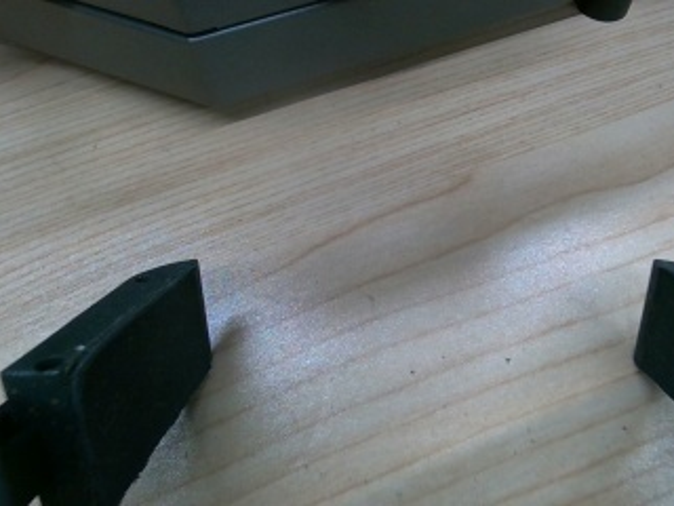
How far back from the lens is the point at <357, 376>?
Maybe 0.096 m.
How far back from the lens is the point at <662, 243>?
Maybe 0.103 m.
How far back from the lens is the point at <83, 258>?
Maybe 0.115 m.
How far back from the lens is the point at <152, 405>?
Maybe 0.069 m.
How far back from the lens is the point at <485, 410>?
Maybe 0.090 m.
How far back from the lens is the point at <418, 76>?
Maybe 0.133 m.
